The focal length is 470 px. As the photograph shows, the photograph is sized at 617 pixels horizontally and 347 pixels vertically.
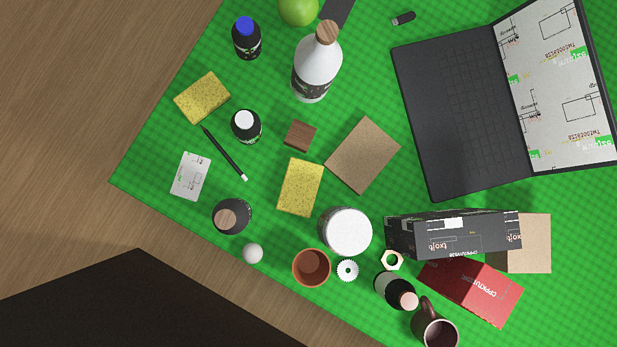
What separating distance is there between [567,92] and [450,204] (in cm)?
28.8

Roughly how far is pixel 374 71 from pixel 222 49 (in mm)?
302

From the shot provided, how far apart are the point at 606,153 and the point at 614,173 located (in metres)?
0.233

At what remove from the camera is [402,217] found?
2.779 feet

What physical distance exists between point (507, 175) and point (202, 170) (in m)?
0.601

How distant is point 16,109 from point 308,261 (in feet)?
3.990

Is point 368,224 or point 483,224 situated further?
point 368,224

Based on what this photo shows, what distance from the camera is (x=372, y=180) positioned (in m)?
0.902

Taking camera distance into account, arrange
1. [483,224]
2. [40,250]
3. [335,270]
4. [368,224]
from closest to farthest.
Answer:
[483,224]
[368,224]
[335,270]
[40,250]

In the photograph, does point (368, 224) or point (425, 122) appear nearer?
point (368, 224)

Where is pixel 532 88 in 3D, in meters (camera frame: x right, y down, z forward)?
(0.425, -0.161, 0.887)

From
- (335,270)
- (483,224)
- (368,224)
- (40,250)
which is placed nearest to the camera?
(483,224)

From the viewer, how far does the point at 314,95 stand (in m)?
0.850

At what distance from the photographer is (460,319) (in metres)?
0.925

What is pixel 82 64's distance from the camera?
5.142 ft

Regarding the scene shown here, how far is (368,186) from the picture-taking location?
924 mm

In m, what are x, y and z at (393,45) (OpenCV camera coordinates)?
(0.171, -0.257, 0.942)

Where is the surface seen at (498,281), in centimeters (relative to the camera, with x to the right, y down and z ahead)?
(28.8, 16.5, 71.0)

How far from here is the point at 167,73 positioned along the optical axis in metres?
1.588

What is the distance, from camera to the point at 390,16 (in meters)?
0.944

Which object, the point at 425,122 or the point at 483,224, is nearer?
the point at 483,224

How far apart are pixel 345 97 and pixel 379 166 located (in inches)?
6.04

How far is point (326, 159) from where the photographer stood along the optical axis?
2.992 ft
